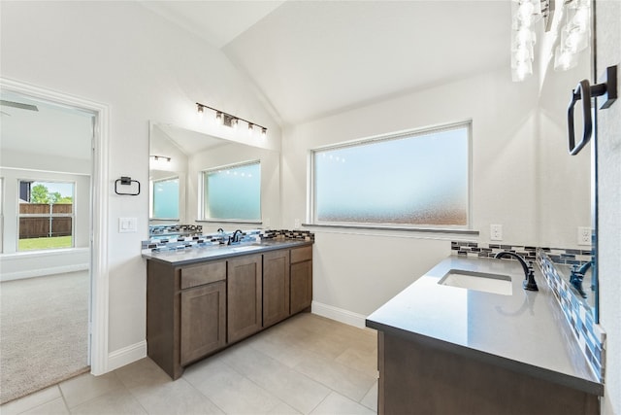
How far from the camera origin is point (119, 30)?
2.13 metres

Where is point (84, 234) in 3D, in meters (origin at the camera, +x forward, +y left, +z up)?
(5.51, 4.82, -0.58)

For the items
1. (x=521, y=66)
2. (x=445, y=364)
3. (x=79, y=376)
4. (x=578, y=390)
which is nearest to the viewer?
(x=578, y=390)

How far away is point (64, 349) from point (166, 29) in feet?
10.1

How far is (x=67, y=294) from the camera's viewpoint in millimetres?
3836

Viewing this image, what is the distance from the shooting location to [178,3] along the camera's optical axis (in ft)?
7.55

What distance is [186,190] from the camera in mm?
2812

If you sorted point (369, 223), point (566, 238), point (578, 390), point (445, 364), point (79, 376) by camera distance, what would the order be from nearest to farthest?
point (578, 390), point (445, 364), point (566, 238), point (79, 376), point (369, 223)

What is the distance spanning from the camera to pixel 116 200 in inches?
83.2

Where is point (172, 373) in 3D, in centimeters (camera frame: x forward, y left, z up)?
(195, 105, -126)

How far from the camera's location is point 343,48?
7.79ft

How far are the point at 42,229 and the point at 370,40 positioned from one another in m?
6.74

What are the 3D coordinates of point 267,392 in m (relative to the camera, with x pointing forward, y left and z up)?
(1.82, 0.30, -1.30)

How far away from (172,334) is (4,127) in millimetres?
4439

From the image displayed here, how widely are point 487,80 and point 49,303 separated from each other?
5.66 m

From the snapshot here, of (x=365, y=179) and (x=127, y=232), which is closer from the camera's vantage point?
(x=127, y=232)

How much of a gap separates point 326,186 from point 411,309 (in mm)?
2323

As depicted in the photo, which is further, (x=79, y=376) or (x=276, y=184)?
(x=276, y=184)

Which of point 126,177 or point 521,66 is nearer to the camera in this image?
point 521,66

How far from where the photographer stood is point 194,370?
6.75ft

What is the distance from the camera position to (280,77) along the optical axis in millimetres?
2920

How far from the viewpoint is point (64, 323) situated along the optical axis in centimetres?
290

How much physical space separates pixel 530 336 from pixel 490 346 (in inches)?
7.2
